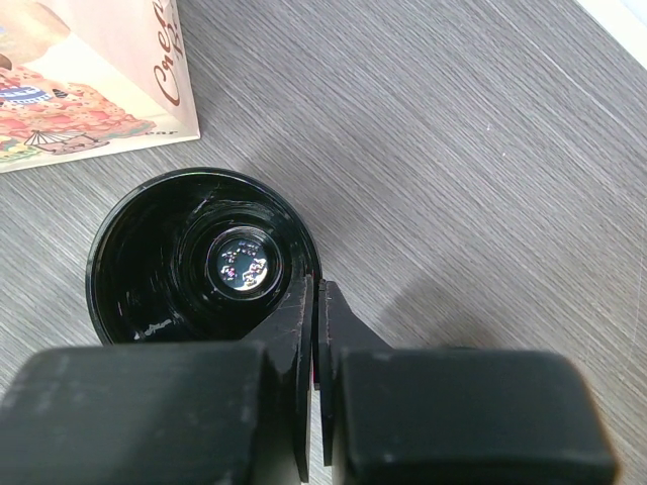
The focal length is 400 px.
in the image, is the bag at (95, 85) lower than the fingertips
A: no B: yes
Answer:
A
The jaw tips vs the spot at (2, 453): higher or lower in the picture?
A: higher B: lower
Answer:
A
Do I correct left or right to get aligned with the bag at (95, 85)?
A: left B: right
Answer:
A
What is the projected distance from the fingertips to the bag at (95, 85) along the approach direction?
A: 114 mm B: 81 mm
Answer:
B
